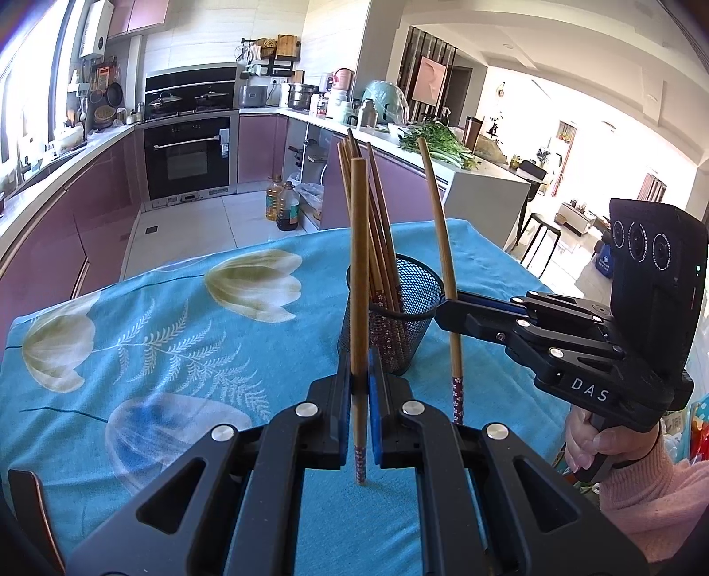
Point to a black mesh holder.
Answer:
(395, 319)

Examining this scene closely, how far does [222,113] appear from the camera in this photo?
167.3 cm

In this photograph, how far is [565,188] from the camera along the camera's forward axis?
4256 millimetres

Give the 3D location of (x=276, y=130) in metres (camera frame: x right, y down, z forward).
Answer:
(-0.695, -1.342, 1.994)

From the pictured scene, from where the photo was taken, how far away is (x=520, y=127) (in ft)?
12.80

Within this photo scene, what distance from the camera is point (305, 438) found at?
0.231 ft

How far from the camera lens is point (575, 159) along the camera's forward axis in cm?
384.4

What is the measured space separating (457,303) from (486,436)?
0.09 m

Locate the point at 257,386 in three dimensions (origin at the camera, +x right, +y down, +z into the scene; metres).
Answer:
(-0.093, 0.093, 0.231)

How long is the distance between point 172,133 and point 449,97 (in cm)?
388.2

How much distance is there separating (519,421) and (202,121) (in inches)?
97.12

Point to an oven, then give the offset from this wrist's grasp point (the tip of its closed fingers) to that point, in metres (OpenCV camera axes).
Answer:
(188, 154), offset (-1.385, -1.118, 1.611)

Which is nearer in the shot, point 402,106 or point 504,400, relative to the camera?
point 504,400

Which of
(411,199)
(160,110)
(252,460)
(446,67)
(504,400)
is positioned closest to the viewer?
(252,460)

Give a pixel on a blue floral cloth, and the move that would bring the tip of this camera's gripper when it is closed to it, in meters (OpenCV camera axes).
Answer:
[155,346], offset (-0.213, 0.028, 0.095)

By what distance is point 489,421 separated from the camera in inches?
9.28

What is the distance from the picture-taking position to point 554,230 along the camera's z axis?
1.89m

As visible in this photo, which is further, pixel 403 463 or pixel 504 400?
pixel 504 400

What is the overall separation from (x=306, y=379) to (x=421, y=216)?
2.534 feet

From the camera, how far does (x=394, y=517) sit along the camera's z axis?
0.16m
